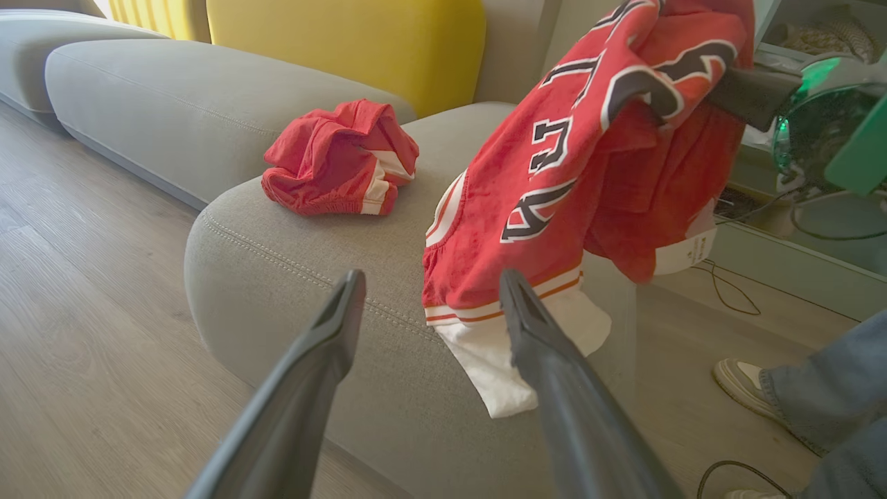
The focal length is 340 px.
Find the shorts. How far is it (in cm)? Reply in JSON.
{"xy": [340, 159], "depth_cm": 37.5}
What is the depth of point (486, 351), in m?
0.270
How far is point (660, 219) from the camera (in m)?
0.193
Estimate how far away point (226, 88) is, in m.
0.799
